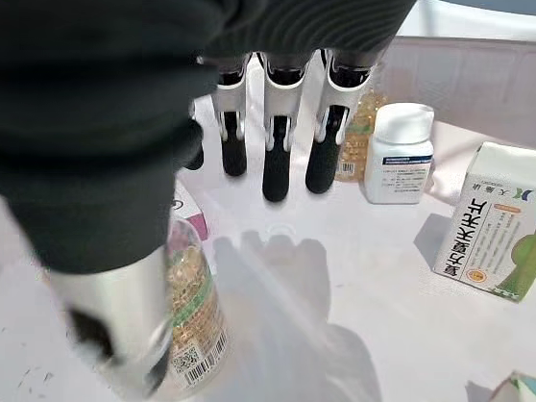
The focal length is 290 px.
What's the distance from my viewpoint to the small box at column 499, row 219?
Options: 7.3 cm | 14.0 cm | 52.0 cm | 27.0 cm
14.0 cm
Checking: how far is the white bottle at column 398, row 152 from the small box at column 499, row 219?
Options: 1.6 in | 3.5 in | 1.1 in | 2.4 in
3.5 in
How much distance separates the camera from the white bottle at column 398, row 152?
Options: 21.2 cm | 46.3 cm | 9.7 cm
21.2 cm
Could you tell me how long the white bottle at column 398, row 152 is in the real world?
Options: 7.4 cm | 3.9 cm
7.4 cm
